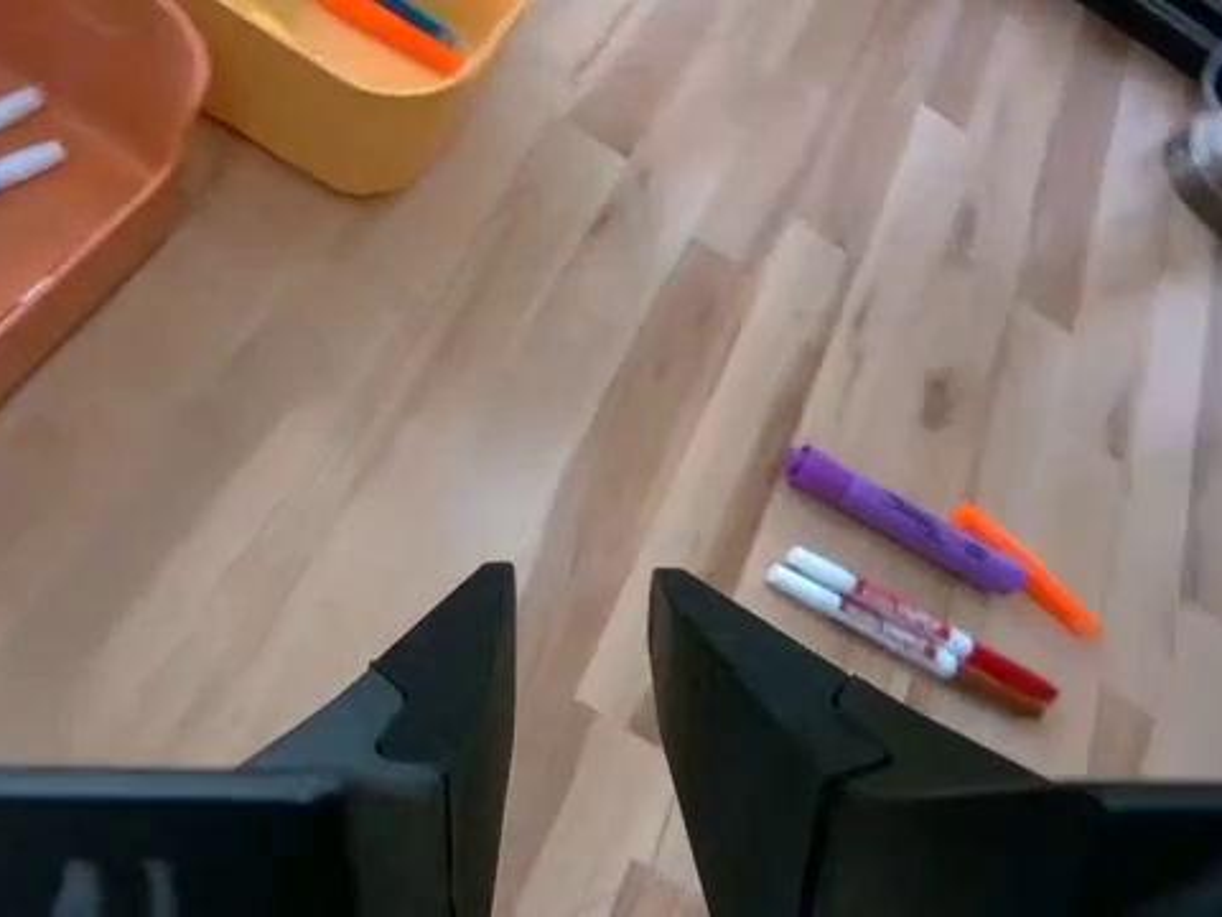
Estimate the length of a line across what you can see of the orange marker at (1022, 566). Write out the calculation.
Physical size ≈ 9.0 cm
Edge pixels: (958, 506), (1097, 636)
Size in the image = √((1097 − 958)² + (636 − 506)²) = 190 px
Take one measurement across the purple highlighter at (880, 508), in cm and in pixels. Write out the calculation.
Physical size ≈ 12.4 cm
Edge pixels: (784, 456), (1021, 585)
Size in the image = √((1021 − 784)² + (585 − 456)²) = 270 px
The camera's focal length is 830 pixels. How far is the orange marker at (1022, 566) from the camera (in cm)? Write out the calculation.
Depth = focal length × physical size ÷ size in the image = 830 × 9.0 ÷ 190 = 39.3 cm
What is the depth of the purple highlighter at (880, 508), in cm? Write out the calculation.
Depth = focal length × physical size ÷ size in the image = 830 × 12.4 ÷ 270 = 38.1 cm
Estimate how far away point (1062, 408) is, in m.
0.441
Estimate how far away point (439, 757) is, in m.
0.059
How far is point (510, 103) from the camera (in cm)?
40.7
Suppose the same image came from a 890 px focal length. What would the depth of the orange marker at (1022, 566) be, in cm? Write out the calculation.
Depth = focal length × physical size ÷ size in the image = 890 × 9.0 ÷ 190 = 42.2 cm
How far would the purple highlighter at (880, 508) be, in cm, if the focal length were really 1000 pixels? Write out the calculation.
Depth = focal length × physical size ÷ size in the image = 1000 × 12.4 ÷ 270 = 45.9 cm
